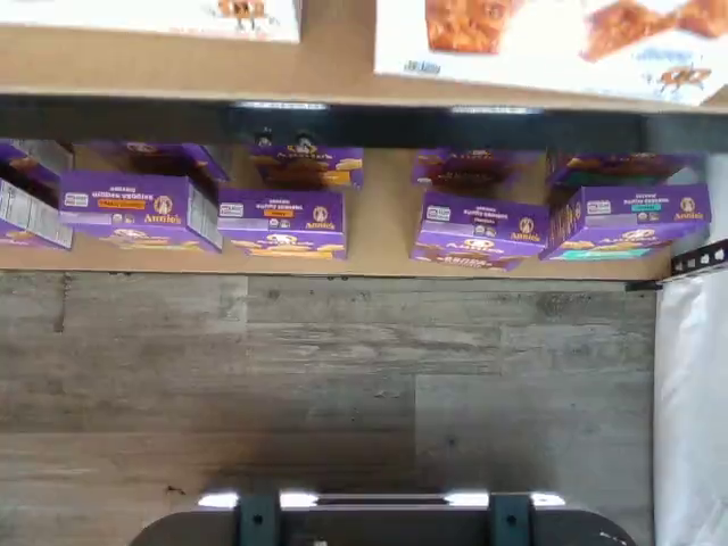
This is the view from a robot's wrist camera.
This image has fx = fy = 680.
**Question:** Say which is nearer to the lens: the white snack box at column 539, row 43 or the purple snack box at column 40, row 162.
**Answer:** The white snack box

